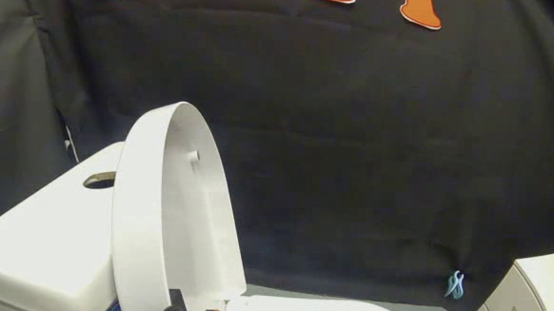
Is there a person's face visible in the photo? No, there isn't.
Please report the distance between the lens and the spot at (326, 209). Approx. 110.3 cm
What depth would a depth sensor at the camera report for the spot at (272, 44)? Approx. 89.9 cm
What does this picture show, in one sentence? It shows what looks like a white toilet with its lid raised, in front of a dark fabric backdrop.
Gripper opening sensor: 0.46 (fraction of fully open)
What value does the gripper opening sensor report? The gripper opening sensor reports 0.46 of fully open.
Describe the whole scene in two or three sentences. A raised white lid with a curved rim stands on the left, next to other white plastic or ceramic surfaces. Dark, wrinkled fabric covers most of the background, with orange-brown shapes at the top edge. A small light-blue object is at the lower right, near a pale object in the corner.
Next, the distance between the point at (39, 262) and the spot at (161, 46). Approx. 89.6 cm
Could you figure out which of the spot at (177, 8) and the point at (39, 262) is farther away? The spot at (177, 8)
